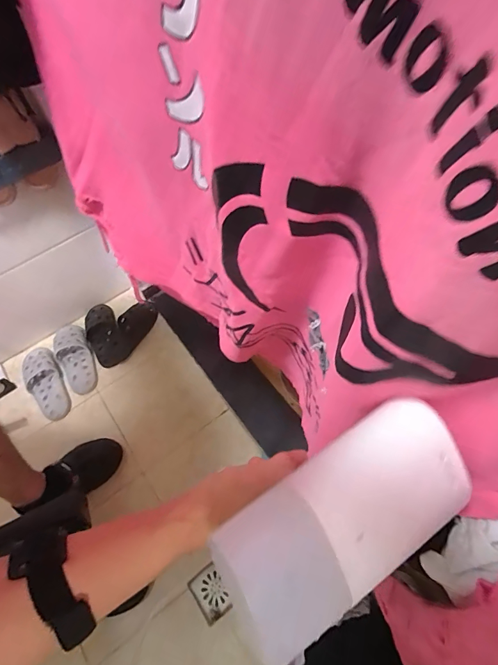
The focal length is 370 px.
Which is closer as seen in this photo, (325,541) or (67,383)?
(325,541)

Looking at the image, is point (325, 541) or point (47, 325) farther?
point (47, 325)

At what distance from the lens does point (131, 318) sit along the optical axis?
1.264 m

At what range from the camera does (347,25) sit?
0.484 ft

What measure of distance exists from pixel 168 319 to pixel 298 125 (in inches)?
45.62

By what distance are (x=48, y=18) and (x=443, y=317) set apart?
0.397 meters

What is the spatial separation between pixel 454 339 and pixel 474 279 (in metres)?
0.041

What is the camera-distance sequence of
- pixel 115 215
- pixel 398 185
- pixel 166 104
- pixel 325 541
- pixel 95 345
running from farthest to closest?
pixel 95 345
pixel 115 215
pixel 166 104
pixel 325 541
pixel 398 185

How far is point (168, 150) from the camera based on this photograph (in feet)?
1.059

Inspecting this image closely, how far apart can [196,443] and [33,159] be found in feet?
2.726

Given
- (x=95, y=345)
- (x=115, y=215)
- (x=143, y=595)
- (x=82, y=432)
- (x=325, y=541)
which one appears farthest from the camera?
(x=95, y=345)

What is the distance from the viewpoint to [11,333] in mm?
1196

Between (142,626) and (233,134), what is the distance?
1.052 meters

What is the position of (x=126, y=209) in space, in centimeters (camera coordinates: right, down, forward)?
(-15.5, -15.5, 46.1)

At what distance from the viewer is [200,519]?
0.297m

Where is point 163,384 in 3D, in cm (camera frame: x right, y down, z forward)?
(-27.7, 16.9, 118.4)

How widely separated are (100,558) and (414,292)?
0.895 feet

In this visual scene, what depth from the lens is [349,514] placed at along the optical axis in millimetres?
217

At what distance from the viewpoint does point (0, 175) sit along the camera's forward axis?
0.797 metres

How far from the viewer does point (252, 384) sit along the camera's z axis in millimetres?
1296

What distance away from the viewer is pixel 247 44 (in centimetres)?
17.7

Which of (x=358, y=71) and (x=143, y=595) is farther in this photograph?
(x=143, y=595)

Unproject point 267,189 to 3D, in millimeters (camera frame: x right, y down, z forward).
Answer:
(13, -98, 251)
